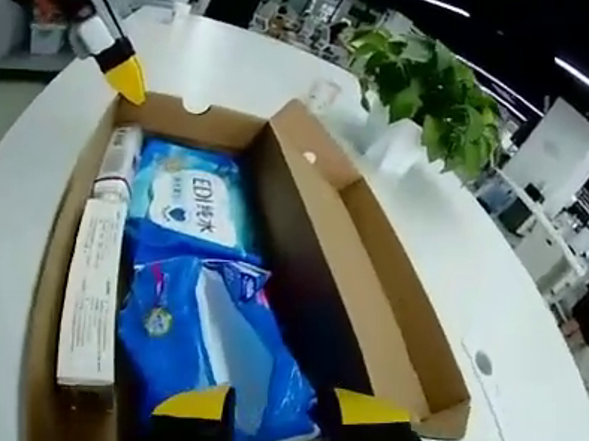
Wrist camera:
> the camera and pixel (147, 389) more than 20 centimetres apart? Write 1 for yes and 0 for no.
0
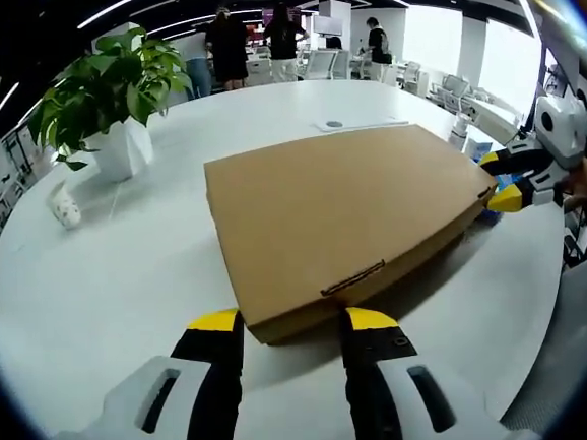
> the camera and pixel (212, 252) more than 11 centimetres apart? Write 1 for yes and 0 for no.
1
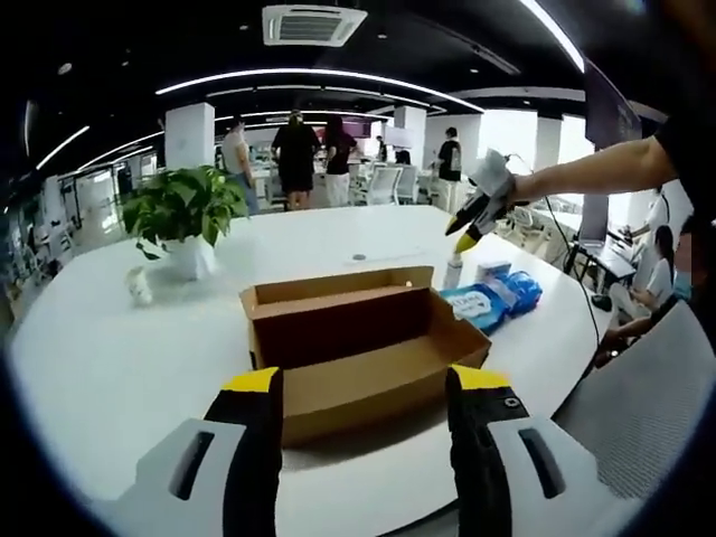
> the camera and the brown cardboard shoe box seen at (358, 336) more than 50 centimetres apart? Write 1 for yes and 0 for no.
0
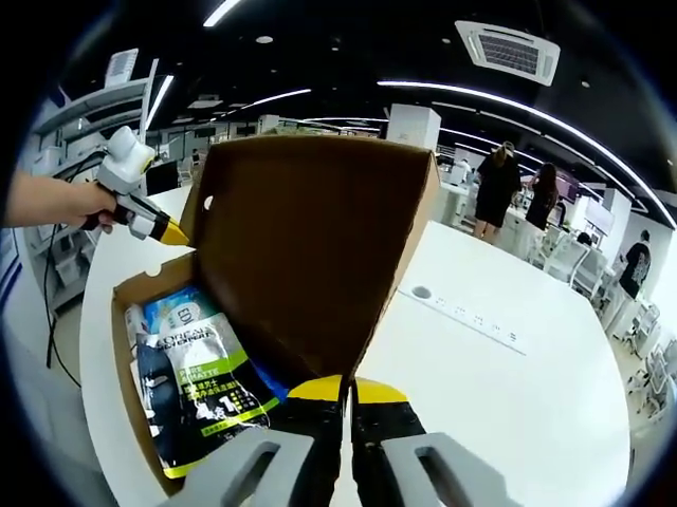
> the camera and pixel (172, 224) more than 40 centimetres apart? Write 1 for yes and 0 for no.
0
